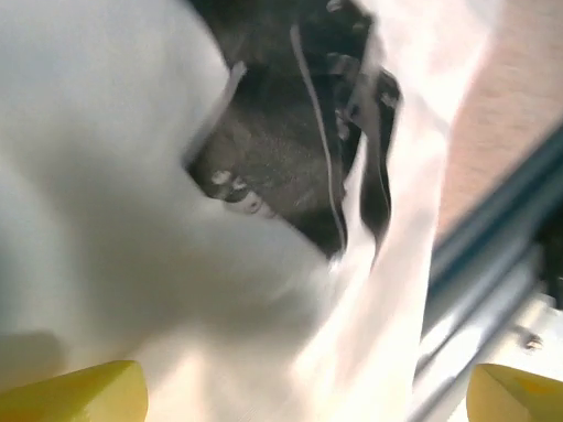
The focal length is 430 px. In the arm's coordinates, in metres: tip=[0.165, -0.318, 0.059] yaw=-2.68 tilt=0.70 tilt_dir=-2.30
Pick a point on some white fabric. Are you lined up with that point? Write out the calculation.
White fabric: at (90, 255)
Spot straight below the gripper: (222, 321)
Error right in the image: about -0.031 m
Error up in the image: about 0.025 m
Image right, in the arm's axes = (cos(yaw), sin(yaw)) = (cos(-2.68), sin(-2.68)) = (-0.895, -0.445)
Image up, in the arm's axes = (-sin(yaw), cos(yaw)) = (0.445, -0.895)
Move = error right * image right + error up * image up = -0.031 * (-0.895, -0.445) + 0.025 * (0.445, -0.895) = (0.039, -0.009) m
Goal = tip + move = (0.165, -0.318) + (0.039, -0.009) = (0.204, -0.327) m
Distance to move = sqrt(0.039^2 + (-0.009)^2) = 0.040 m
Lined up (within 0.02 m)? 0.040 >= 0.02, so no
